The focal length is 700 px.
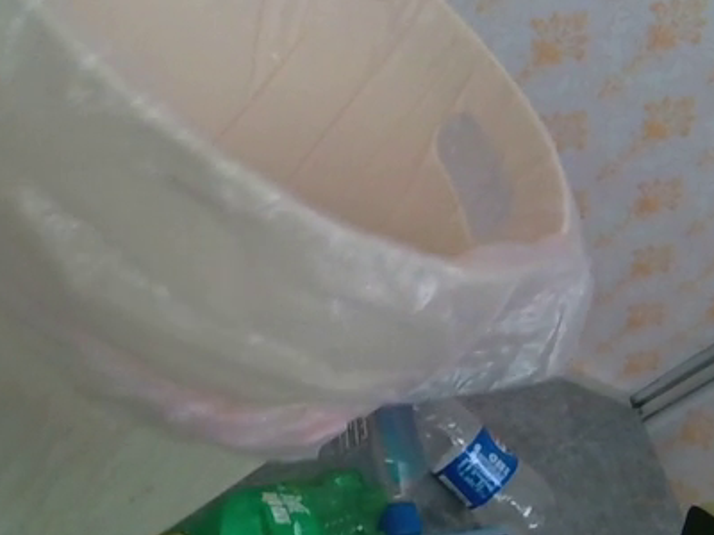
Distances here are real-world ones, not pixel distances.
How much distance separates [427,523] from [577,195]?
347mm

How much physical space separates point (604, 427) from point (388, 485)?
16.63 inches

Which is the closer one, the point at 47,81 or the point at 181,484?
the point at 47,81

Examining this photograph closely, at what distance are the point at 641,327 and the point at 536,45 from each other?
42.6 cm

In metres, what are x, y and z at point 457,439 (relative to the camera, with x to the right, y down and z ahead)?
(0.081, 0.139, 0.566)

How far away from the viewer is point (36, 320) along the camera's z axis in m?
0.204

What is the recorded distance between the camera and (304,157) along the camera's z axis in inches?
16.61

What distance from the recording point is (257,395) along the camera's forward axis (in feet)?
0.706

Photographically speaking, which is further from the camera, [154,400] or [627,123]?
[627,123]

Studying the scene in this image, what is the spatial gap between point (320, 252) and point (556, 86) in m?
0.494

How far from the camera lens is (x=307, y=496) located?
1.392 ft

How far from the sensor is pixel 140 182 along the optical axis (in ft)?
0.538

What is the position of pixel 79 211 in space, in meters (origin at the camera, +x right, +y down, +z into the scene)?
(-0.069, -0.014, 0.171)

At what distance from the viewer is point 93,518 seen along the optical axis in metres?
0.302

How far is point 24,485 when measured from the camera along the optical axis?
28.1 cm

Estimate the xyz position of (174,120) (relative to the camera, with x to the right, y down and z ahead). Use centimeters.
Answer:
(-4.1, -3.3, 15.7)

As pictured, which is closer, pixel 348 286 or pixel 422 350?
pixel 348 286

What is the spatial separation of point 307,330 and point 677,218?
0.642 m

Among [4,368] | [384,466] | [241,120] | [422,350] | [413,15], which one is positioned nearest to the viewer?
[422,350]

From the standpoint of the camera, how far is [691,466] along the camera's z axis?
887 mm

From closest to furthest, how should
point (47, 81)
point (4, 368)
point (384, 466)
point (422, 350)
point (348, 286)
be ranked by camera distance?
point (47, 81), point (348, 286), point (422, 350), point (4, 368), point (384, 466)

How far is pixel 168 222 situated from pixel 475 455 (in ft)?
1.463

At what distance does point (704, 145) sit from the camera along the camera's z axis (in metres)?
0.667
